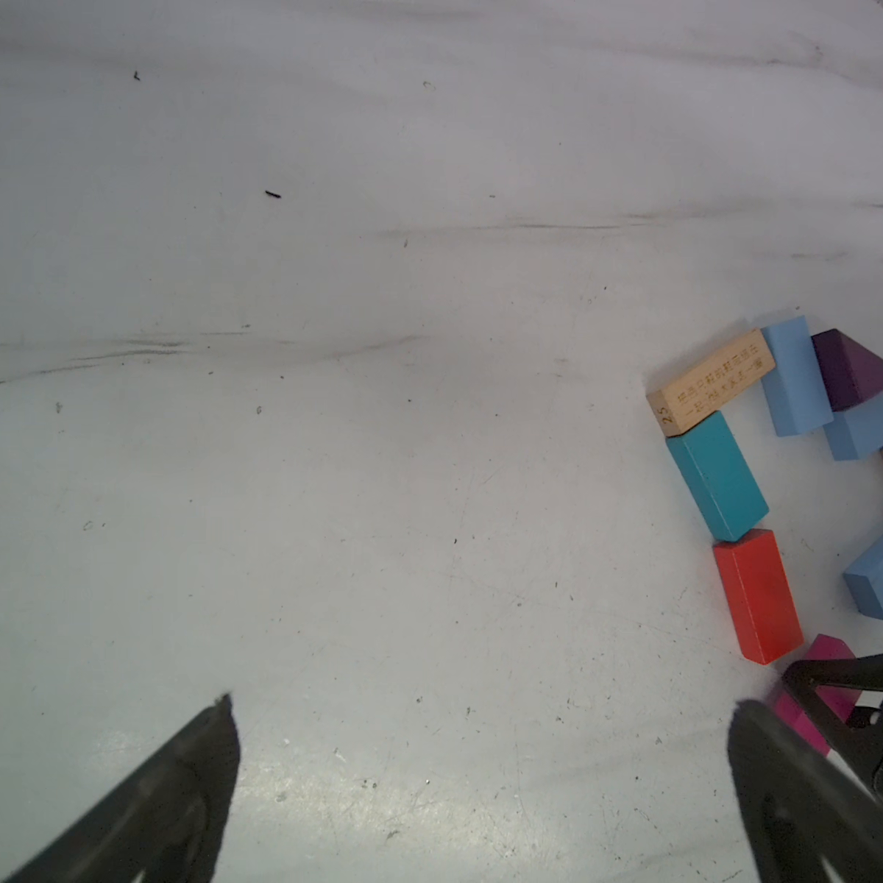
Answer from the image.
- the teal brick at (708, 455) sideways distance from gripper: right by 129 millimeters
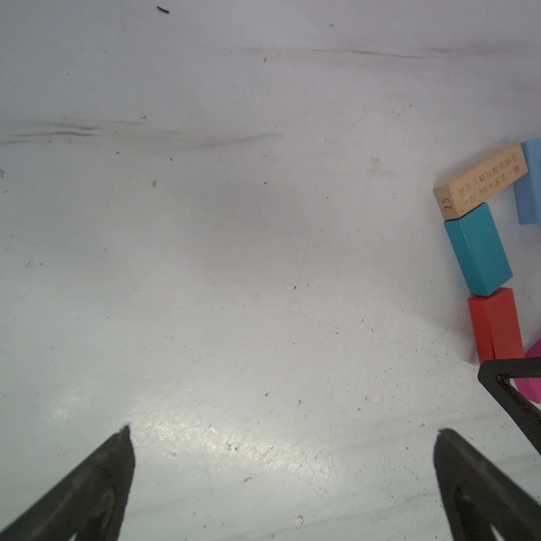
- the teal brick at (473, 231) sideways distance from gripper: right by 146 millimeters
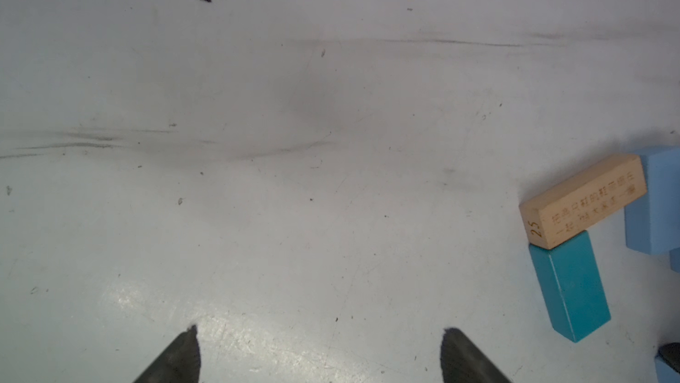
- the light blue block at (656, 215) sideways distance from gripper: right by 214 millimeters
